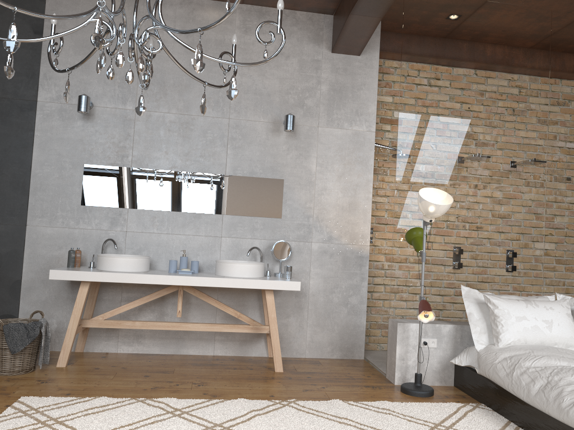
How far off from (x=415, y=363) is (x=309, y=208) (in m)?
1.70

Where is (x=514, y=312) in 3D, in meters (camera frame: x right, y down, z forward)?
(1.72, 0.74, 3.77)

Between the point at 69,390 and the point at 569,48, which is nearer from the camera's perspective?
the point at 69,390

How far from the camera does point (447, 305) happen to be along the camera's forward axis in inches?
169

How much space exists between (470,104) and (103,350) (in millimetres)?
3953

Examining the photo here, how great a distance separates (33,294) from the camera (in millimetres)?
4424

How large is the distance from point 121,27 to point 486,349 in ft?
10.7

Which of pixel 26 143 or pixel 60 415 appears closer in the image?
pixel 60 415

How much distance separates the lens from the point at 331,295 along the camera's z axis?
4.80 m

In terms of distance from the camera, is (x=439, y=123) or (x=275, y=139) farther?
(x=275, y=139)

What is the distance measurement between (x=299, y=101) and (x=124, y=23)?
106 inches

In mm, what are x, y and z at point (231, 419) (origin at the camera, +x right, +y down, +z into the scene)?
(-332, 1232, 2989)

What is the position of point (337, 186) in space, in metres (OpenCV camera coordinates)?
(0.50, -0.28, 4.85)

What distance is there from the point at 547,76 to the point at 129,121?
3850 mm

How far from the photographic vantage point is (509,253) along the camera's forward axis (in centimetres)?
439

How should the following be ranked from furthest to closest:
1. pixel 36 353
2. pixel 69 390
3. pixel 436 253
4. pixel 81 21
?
pixel 81 21 → pixel 436 253 → pixel 36 353 → pixel 69 390

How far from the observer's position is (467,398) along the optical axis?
3.72 meters

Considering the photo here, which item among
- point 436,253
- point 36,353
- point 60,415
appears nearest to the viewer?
point 60,415

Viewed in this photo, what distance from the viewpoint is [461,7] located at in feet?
14.5

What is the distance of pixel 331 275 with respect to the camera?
15.8 ft

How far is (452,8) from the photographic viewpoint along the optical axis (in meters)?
4.42

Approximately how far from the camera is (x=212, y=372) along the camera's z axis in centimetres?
405

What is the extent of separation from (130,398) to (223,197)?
2.03 meters
